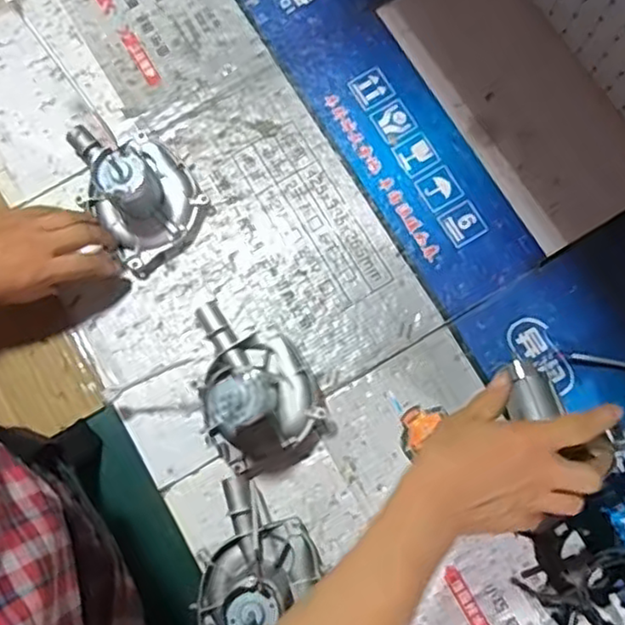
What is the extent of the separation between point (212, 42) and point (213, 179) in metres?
0.166

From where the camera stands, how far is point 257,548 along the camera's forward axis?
61.2cm

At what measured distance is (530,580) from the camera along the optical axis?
0.624 meters

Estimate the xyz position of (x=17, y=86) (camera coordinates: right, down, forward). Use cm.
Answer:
(-32.5, -24.9, 73.9)

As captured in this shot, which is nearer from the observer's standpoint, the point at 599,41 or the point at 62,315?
the point at 599,41

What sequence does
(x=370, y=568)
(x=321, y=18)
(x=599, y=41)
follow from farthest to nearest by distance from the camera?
(x=321, y=18) → (x=599, y=41) → (x=370, y=568)

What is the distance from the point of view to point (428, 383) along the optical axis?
25.88 inches

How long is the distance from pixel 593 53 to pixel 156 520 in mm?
634

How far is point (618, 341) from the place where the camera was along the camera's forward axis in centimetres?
65.5

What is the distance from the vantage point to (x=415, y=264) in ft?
2.214

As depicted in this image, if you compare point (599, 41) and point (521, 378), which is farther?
point (599, 41)

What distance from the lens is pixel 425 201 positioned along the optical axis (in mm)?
688

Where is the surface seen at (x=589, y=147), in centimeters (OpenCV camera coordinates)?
(28.2, -16.8, 68.2)

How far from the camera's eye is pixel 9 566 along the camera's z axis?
27.7cm

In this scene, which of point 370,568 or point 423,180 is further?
point 423,180

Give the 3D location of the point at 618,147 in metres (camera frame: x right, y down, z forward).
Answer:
(0.310, -0.167, 0.680)

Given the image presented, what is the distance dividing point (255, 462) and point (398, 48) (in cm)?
46.1

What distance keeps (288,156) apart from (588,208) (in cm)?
31.1

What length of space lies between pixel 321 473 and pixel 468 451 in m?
0.203

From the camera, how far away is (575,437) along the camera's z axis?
49.0cm

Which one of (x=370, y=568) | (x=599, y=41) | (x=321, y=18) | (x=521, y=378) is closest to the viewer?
(x=370, y=568)

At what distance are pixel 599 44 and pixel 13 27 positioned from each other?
2.081 feet

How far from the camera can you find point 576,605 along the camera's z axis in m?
0.596
